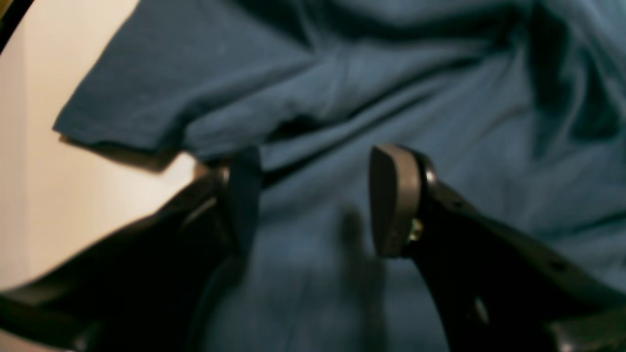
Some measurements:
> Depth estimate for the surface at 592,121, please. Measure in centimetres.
15.8 cm
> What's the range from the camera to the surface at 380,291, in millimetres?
143 mm
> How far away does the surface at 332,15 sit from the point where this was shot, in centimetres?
16.5 cm
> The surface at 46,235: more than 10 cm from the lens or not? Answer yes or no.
yes
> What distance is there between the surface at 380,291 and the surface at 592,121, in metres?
0.164 m
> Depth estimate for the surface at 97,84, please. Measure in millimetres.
160 mm
